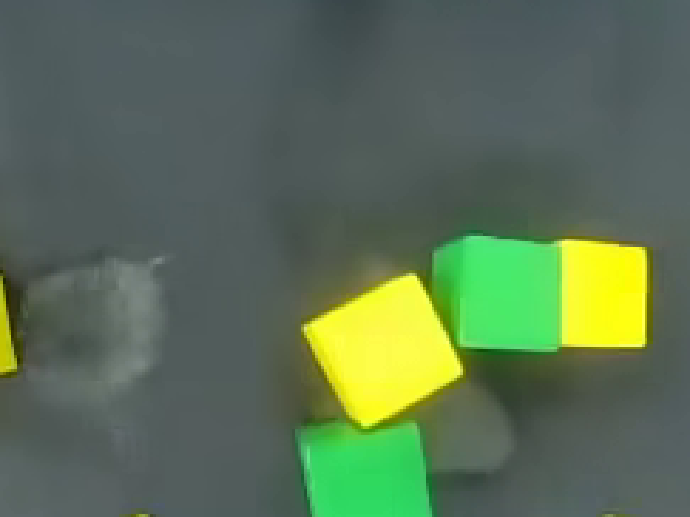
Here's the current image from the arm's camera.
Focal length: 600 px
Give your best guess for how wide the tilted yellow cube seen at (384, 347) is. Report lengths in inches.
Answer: 1.2 inches
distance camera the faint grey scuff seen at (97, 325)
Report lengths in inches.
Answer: 6.3 inches
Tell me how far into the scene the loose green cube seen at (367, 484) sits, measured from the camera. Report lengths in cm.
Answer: 14.5 centimeters
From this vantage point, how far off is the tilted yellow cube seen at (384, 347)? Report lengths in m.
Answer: 0.147 meters
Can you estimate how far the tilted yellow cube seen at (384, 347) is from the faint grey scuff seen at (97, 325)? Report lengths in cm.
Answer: 8.5 centimeters
